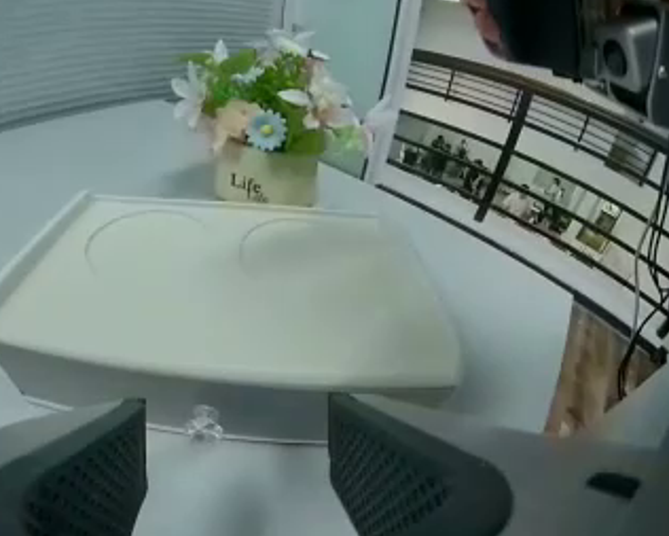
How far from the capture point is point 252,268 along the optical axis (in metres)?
0.181

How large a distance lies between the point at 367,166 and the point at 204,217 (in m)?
2.177

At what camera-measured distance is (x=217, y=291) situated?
0.161 metres

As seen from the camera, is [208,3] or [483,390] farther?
[208,3]

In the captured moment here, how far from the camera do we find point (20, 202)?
0.881ft

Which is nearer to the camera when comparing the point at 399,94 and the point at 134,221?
the point at 134,221

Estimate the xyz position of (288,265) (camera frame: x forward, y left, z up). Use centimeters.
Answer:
(19.0, 2.7, 0.1)

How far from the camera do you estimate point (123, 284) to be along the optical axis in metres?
0.146

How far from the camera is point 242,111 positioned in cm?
28.8

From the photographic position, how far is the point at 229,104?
0.948ft

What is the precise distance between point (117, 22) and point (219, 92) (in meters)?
0.664

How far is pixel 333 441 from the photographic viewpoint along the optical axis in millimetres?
97

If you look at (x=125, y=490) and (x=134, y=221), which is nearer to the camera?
(x=125, y=490)

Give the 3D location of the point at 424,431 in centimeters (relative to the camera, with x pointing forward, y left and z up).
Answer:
(6.8, -2.1, -3.5)

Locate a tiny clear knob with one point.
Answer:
[204, 426]

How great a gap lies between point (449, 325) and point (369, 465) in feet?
0.347

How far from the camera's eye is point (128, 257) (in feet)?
0.532

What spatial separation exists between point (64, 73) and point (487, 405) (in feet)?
3.254
